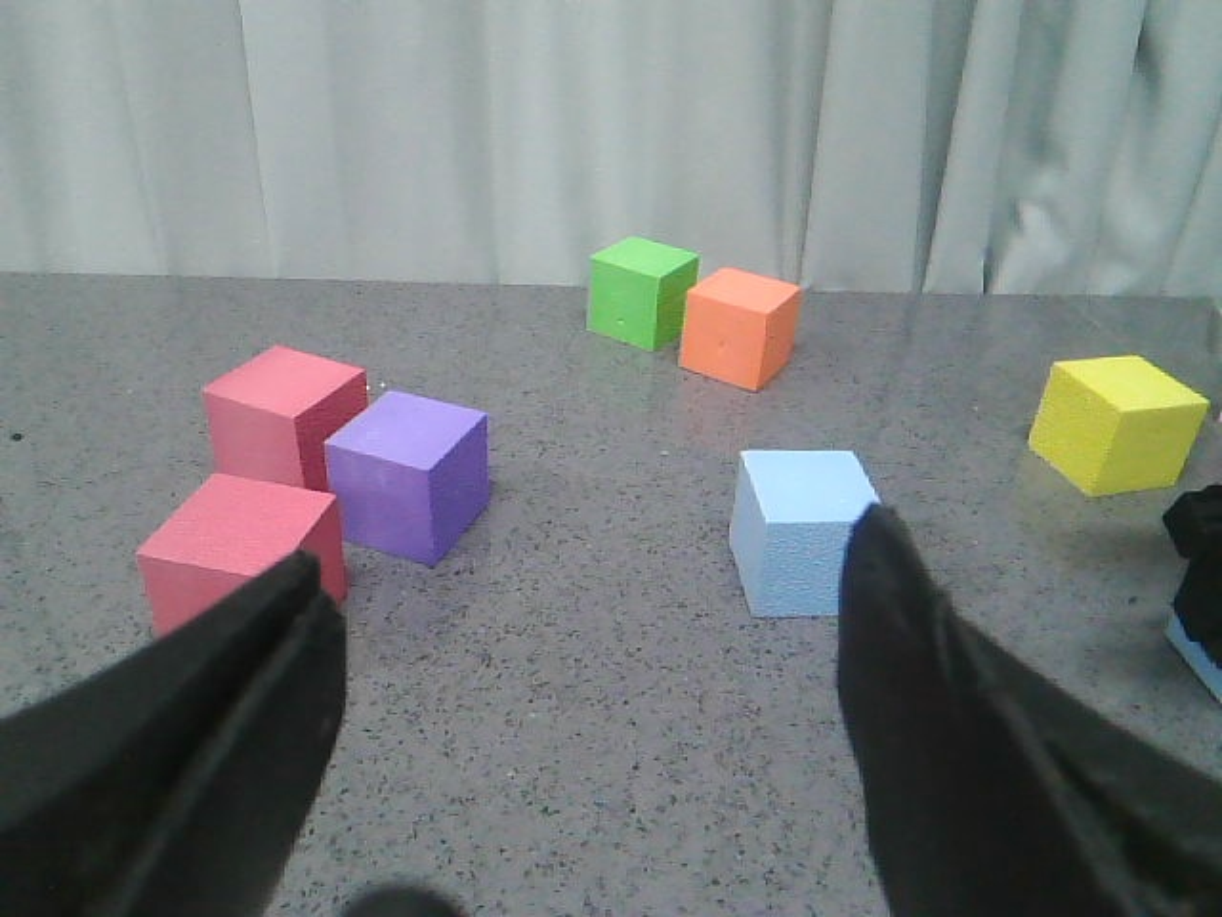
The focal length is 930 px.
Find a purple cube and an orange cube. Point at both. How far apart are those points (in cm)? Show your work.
Purple cube: at (409, 459), depth ≈ 45.5 cm
Orange cube: at (739, 325), depth ≈ 63.3 cm
Difference in the image plane ≈ 20.2 cm
Depth difference = 63.3 - 45.5 = 17.8 cm
Total distance = √(difference in the image plane² + depth difference²) = √(20.2² + 17.8²) = 26.9 cm
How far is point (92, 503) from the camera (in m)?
0.51
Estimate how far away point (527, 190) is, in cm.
76.2
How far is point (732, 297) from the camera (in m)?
0.64
